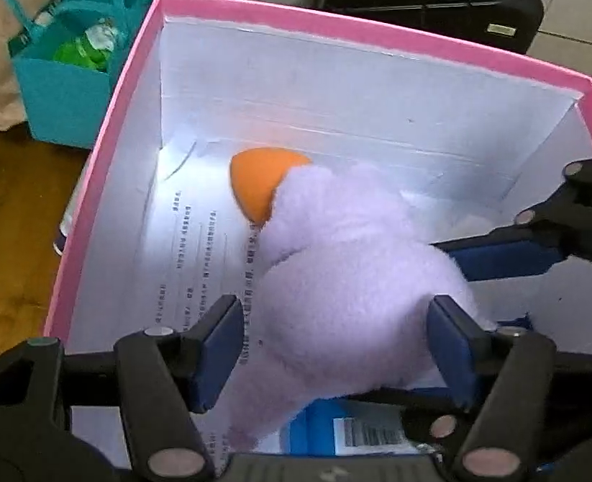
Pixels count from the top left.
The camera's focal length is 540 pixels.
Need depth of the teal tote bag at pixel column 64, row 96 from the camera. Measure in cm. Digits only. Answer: 76.5
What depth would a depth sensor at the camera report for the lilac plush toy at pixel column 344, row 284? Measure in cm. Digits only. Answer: 15.6
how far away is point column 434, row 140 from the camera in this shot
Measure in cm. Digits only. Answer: 26.3
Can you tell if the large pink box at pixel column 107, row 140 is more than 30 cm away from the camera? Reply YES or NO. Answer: NO.
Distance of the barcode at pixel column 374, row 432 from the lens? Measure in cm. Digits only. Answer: 21.1
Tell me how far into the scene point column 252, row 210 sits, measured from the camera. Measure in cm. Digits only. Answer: 26.8
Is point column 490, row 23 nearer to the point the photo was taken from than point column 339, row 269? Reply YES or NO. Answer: NO.
